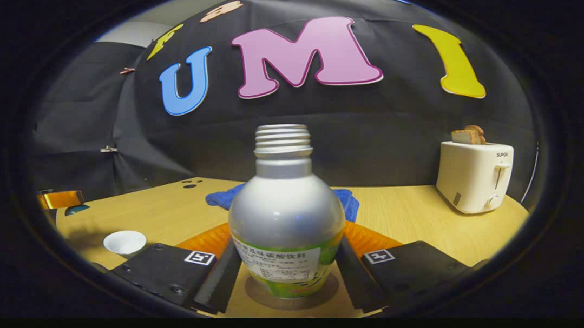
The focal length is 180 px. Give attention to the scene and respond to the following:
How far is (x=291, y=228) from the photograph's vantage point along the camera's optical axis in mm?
75

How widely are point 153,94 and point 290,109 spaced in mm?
648

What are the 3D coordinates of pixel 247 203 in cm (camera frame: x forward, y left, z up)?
(8.5, 2.3, -2.4)

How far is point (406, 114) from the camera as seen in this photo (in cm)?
33.0

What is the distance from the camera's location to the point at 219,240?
0.332 ft

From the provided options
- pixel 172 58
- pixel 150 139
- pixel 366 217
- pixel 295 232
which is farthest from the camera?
pixel 150 139

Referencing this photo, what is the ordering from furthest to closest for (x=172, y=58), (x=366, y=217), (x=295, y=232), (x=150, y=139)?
(x=150, y=139)
(x=172, y=58)
(x=366, y=217)
(x=295, y=232)

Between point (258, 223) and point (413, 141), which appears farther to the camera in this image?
point (413, 141)

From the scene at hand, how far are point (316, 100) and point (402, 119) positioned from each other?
221 millimetres

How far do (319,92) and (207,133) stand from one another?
0.391 metres

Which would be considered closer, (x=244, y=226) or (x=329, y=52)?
(x=244, y=226)

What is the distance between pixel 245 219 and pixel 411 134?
428 millimetres

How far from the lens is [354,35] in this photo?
28.2 centimetres

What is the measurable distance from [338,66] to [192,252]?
1.448ft

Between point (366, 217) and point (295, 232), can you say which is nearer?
point (295, 232)

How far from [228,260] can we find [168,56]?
32.37 inches

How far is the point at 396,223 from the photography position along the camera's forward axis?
254 mm

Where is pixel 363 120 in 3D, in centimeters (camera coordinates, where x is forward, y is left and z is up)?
(37.3, -17.3, 11.7)

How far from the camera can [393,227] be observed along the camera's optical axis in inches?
9.73

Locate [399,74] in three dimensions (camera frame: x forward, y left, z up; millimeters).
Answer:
(291, -255, 235)

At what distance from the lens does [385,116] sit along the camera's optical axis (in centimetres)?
35.1

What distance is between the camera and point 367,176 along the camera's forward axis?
434mm

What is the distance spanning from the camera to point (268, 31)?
0.336 metres
